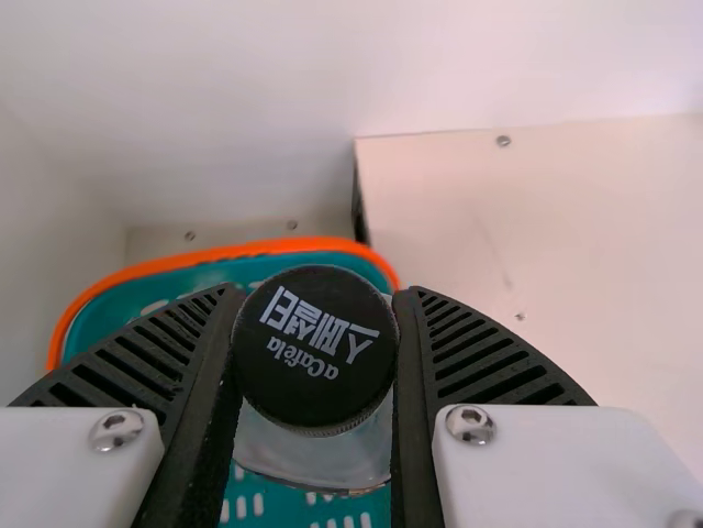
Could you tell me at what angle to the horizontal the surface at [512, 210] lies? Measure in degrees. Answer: 0 deg
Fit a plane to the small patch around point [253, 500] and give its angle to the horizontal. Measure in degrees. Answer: 3 deg
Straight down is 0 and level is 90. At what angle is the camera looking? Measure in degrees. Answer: 23 deg
